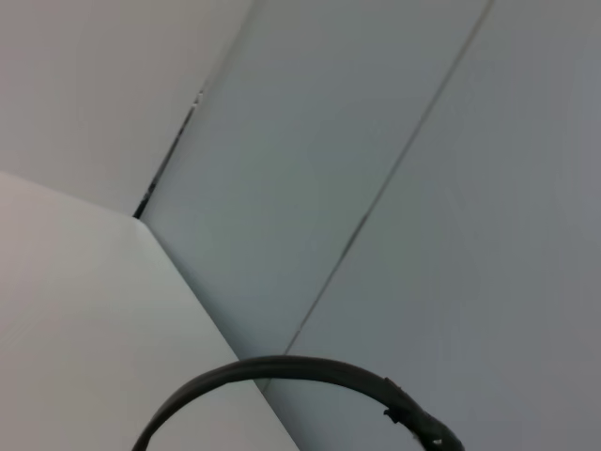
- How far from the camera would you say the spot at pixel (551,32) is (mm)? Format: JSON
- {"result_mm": 454}
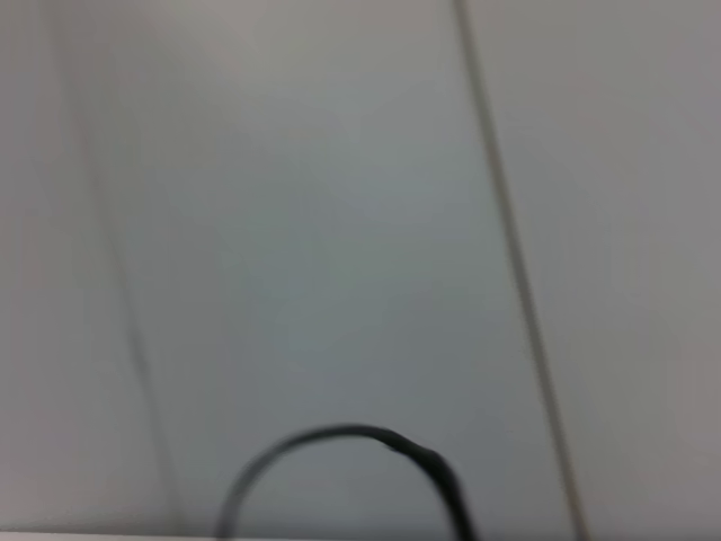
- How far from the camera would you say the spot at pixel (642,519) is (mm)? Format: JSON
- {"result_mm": 479}
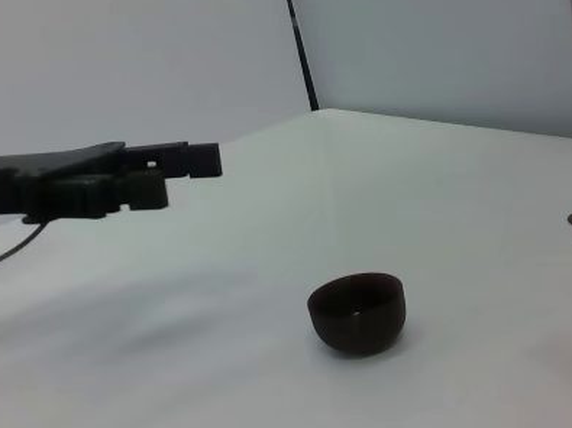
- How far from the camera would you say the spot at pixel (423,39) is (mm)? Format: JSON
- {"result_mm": 831}
